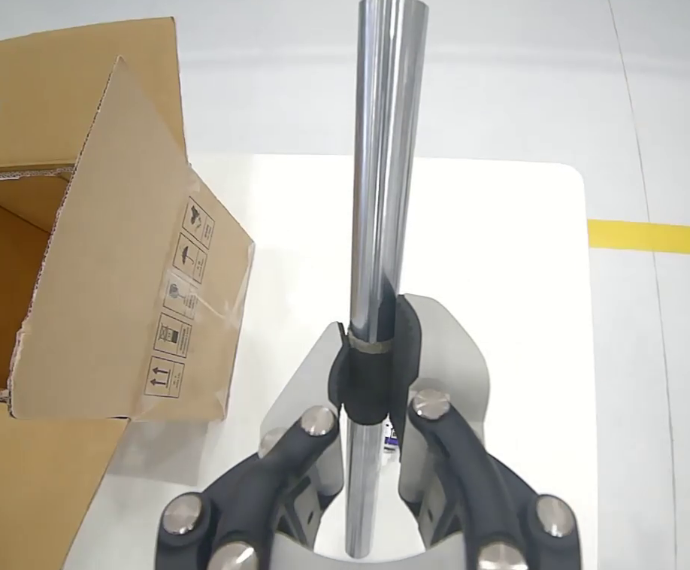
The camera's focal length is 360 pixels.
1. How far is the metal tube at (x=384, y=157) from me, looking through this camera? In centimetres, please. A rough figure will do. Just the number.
9
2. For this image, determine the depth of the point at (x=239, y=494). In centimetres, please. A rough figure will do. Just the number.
7
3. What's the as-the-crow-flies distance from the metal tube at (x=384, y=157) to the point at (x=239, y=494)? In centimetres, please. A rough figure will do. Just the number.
8
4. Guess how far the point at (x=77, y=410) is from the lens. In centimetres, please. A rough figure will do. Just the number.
23
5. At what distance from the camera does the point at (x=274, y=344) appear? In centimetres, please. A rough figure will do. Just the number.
46
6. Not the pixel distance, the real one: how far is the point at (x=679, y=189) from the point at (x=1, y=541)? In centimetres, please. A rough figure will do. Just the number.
165
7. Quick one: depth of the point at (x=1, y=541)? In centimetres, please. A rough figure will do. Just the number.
24
